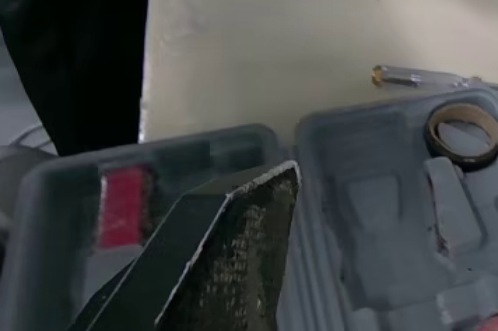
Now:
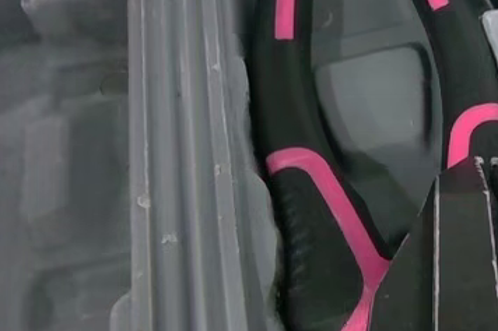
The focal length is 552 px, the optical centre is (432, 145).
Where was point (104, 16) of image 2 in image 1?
[247, 158]
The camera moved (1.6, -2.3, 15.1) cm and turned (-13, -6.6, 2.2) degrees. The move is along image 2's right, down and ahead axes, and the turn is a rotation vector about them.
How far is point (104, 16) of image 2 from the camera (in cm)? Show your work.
Match in image 1: (247, 158)
Lens distortion: small
With the camera's turn undone = (247, 158) rotated by (13, 6.6, -2.2) degrees = (311, 39)
Shift in x = 311 - 104 = 207 px
Pixels from centre = 311 - 432 = -121 px
Depth = (focal length × move right - pixels from centre × move ahead) / shift = (552 × 1.6 - (-121) × 15.1) / 207 = (883.2 - (-1827.1)) / 207 = 2710.3 / 207 = 13.1 cm
